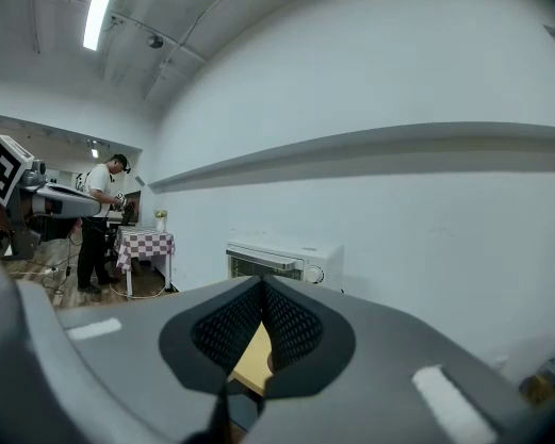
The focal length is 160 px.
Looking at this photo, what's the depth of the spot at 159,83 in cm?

164 cm

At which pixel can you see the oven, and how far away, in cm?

281,261, 48 cm

